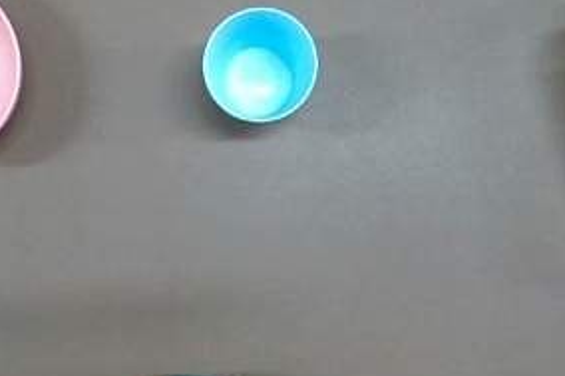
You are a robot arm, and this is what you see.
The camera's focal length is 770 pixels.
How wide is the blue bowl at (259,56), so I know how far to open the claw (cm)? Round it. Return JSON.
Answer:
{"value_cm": 8}
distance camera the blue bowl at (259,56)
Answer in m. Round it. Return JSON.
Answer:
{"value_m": 0.58}
